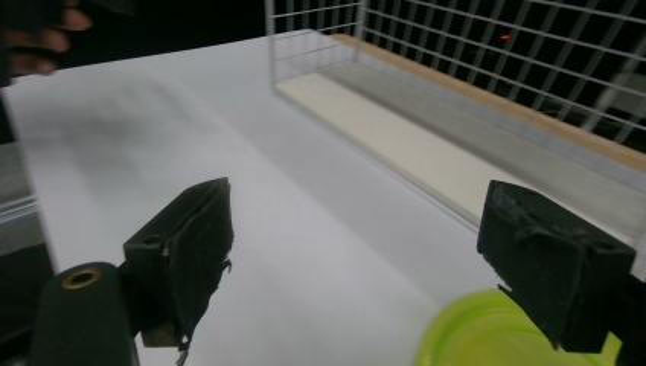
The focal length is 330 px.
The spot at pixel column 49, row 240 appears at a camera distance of 24cm.
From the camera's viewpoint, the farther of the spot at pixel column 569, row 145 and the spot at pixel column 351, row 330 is the spot at pixel column 569, row 145.
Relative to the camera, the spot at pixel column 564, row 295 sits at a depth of 7cm.
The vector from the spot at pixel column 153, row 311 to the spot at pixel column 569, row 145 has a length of 47cm.
